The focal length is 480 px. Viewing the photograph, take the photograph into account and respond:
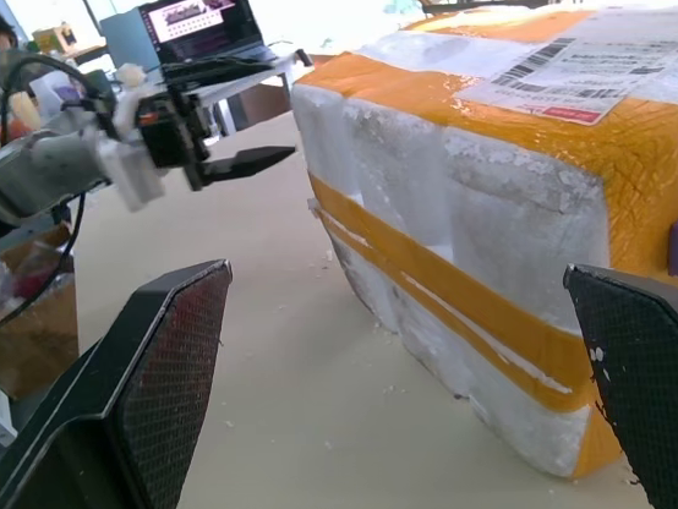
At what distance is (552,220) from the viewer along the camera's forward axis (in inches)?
6.31

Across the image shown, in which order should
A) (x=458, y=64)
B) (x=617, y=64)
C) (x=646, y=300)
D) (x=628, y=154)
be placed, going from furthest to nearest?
(x=458, y=64), (x=617, y=64), (x=628, y=154), (x=646, y=300)

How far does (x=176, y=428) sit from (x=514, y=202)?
13.9 centimetres

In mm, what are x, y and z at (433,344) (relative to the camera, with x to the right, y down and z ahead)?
(61, 58, 313)

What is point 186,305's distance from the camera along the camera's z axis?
7.7cm

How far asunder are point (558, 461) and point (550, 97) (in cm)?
18.6

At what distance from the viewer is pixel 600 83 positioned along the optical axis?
18.7 cm

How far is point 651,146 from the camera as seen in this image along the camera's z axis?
0.490ft

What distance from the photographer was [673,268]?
175mm

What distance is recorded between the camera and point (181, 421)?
0.07 meters

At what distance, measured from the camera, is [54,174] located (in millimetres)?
392

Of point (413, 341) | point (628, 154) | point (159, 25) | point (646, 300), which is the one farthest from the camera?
point (159, 25)

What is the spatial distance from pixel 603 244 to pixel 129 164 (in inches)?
12.82

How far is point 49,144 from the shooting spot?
0.39 meters

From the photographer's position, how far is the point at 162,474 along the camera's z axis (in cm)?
6.8

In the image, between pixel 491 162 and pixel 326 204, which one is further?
pixel 326 204

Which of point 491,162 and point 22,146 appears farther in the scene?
point 22,146

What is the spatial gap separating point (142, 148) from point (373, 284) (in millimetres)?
203

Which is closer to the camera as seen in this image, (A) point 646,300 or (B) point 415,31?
(A) point 646,300

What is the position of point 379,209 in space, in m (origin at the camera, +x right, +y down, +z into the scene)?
(0.023, -0.026, 0.279)

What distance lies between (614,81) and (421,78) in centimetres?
9.5

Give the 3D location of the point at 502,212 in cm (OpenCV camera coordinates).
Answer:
(6.1, -1.6, 18.1)

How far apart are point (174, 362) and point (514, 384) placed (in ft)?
0.68
